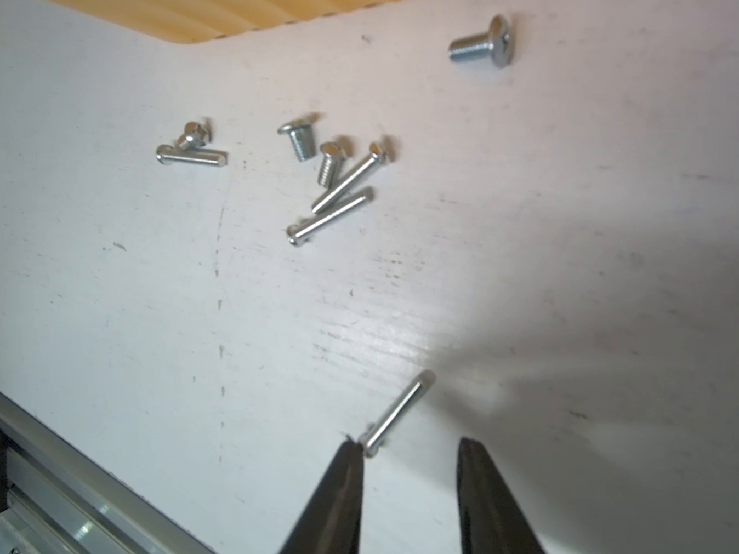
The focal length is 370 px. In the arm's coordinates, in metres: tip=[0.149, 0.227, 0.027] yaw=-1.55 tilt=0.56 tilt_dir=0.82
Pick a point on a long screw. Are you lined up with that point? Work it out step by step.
Long screw: at (397, 413)
Where the gripper would land: (435, 416)
Error right in the image ≈ -0.013 m
Error up in the image ≈ -0.002 m
Image right, in the arm's axes = (cos(yaw), sin(yaw)) = (cos(-1.55), sin(-1.55)) = (0.021, -1.000)
Image up, in the arm's axes = (-sin(yaw), cos(yaw)) = (1.000, 0.021)
Move = error right × image right + error up × image up = -0.013 × (0.021, -1.000) + (-0.002) × (1.000, 0.021) = (-0.002, 0.013) m
New position = tip + move = (0.149, 0.227) + (-0.002, 0.013) = (0.147, 0.240) m
Distance to move = √((-0.002)² + 0.013²) = 0.013 m
Lined up (within 0.02 m)? 0.013 < 0.02, so yes
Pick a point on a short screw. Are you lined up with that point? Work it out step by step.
Short screw: at (483, 41)
Where the gripper would land: (435, 416)
Error right in the image ≈ 0.014 m
Error up in the image ≈ 0.103 m
Image right, in the arm's axes = (cos(yaw), sin(yaw)) = (cos(-1.55), sin(-1.55)) = (0.021, -1.000)
Image up, in the arm's axes = (-sin(yaw), cos(yaw)) = (1.000, 0.021)
Move = error right × image right + error up × image up = 0.014 × (0.021, -1.000) + 0.103 × (1.000, 0.021) = (0.103, -0.012) m
New position = tip + move = (0.149, 0.227) + (0.103, -0.012) = (0.252, 0.215) m
Distance to move = √(0.103² + (-0.012)²) = 0.104 m
Lined up (within 0.02 m)? 0.104 ≥ 0.02, so no
